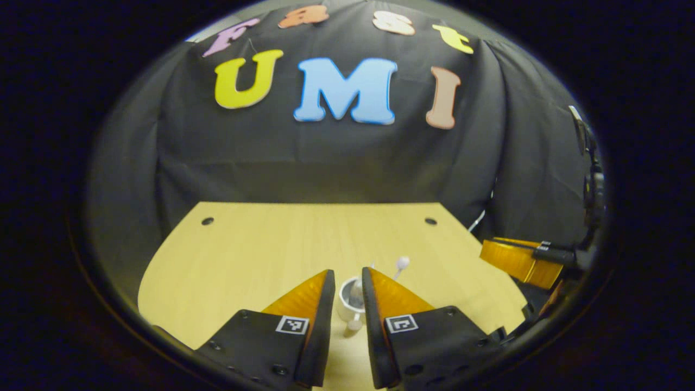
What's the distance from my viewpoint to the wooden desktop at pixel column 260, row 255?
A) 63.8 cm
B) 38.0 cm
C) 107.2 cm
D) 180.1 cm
B) 38.0 cm

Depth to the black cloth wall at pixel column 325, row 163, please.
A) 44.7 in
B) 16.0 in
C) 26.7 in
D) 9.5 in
C) 26.7 in

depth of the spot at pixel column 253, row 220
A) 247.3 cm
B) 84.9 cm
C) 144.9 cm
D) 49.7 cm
D) 49.7 cm

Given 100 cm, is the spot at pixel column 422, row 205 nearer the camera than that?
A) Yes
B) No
A) Yes

